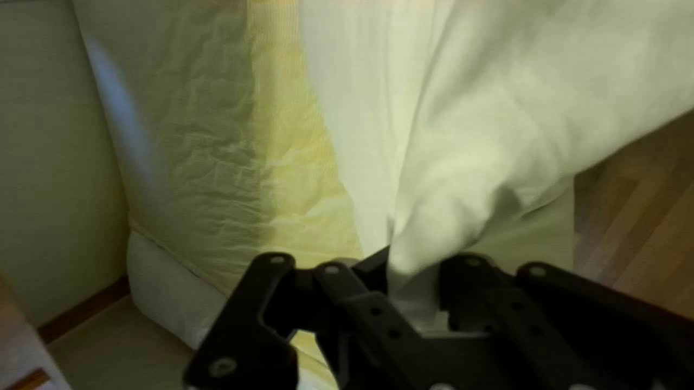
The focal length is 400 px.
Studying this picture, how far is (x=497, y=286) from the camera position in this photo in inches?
4.31

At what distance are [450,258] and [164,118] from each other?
143.5 cm

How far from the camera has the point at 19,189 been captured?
148.2 cm

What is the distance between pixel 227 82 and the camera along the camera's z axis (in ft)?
3.498

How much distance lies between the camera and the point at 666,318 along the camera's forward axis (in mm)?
99

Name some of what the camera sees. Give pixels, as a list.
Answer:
- pillow (503, 108)

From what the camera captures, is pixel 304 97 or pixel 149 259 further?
pixel 149 259

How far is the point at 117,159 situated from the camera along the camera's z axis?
1.769 meters

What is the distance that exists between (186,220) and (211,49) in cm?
82.7

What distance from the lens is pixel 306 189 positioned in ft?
3.509

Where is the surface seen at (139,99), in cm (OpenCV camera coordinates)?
(-74.4, -35.0, 141.1)

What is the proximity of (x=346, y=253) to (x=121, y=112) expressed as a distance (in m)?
1.105

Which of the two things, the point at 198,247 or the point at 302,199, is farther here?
the point at 198,247

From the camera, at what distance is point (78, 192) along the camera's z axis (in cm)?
168.0

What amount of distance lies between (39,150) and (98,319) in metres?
0.840

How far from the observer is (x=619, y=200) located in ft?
4.675

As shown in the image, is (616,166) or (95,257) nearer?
(616,166)

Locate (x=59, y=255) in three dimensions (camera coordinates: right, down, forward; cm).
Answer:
(-125.0, 24.9, 171.9)
